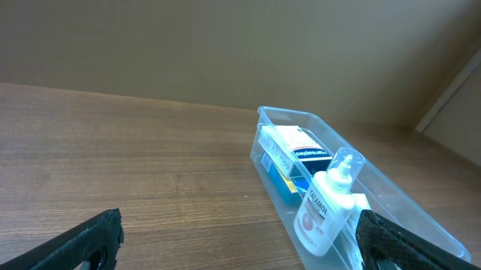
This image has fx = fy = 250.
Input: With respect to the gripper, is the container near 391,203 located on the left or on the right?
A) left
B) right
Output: B
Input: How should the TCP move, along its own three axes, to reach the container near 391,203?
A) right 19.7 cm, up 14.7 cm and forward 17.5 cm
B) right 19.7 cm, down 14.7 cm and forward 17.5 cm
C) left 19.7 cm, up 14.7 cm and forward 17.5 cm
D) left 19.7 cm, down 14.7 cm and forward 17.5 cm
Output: B
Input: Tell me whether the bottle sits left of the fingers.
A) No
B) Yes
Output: A
